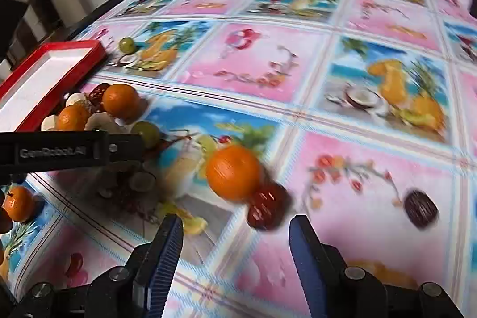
Is the width of the orange at pixel (233,170) shorter than 7.3 centimeters? Yes.
When the red-rimmed white tray at pixel (54,68) is the comparison point, does the orange at pixel (233,170) sit farther from the camera or closer to it? closer
In terms of the image's left and right, which way does the orange at pixel (233,170) go to reach the red-rimmed white tray at pixel (54,68)? left
Which direction on screen, down or up, brings the red-rimmed white tray at pixel (54,68) to the orange at pixel (233,170)? down
